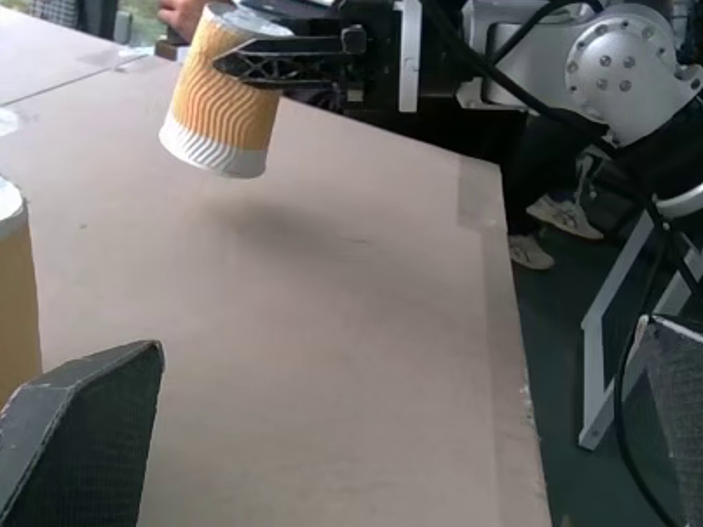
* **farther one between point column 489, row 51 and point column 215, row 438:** point column 489, row 51
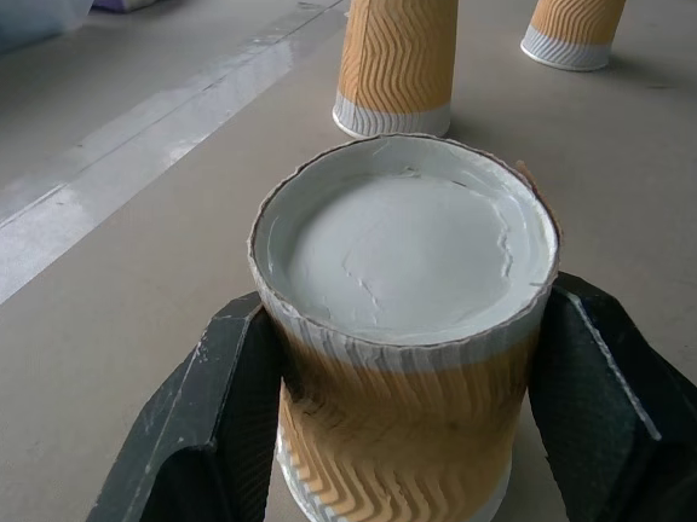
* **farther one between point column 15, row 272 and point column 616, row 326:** point column 15, row 272
